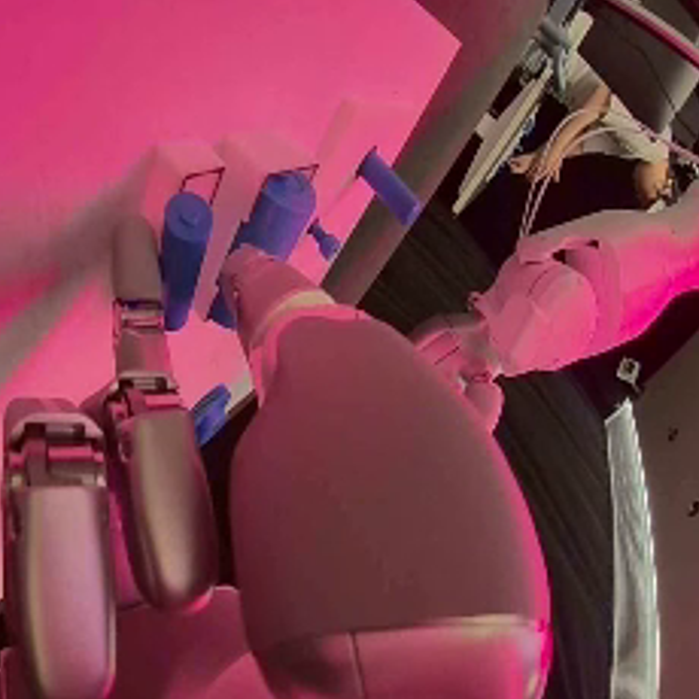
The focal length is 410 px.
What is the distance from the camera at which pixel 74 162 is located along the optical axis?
83 mm

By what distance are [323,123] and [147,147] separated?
0.106 m

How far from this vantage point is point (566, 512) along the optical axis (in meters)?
1.917

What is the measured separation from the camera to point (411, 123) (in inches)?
12.30

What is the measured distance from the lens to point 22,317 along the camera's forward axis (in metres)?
0.096

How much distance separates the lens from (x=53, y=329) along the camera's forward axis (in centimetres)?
11.3

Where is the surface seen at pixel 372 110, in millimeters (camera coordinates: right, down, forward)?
(18, -107, 222)

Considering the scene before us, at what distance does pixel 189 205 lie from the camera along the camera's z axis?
0.105m

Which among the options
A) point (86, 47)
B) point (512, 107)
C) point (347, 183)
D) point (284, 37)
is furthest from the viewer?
point (512, 107)

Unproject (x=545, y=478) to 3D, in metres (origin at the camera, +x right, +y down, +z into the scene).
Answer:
(0.966, 0.474, 1.902)

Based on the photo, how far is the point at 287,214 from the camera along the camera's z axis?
0.143 meters

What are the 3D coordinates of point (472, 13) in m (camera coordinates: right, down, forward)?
(0.110, -0.203, 0.284)

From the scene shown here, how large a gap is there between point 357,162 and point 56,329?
18.8cm

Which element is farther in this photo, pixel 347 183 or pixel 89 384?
pixel 347 183

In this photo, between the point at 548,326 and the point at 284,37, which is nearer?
the point at 284,37

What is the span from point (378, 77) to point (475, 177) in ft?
5.472

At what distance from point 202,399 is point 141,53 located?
270 millimetres

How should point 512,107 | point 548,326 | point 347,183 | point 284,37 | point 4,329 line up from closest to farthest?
point 4,329 → point 284,37 → point 347,183 → point 548,326 → point 512,107

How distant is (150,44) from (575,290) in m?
0.425

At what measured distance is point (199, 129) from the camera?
0.389ft

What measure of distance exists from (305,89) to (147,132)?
7.8cm

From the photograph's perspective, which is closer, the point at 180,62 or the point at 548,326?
the point at 180,62

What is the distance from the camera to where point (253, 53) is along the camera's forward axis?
11.8cm
